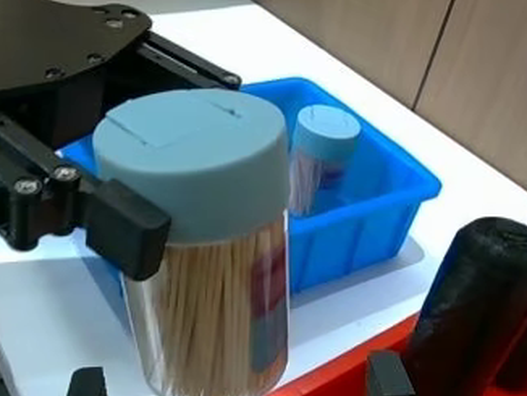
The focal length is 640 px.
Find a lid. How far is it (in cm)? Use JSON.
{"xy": [201, 152], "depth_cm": 14.7}
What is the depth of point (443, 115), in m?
0.68
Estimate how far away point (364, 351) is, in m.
0.32
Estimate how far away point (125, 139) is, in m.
0.15
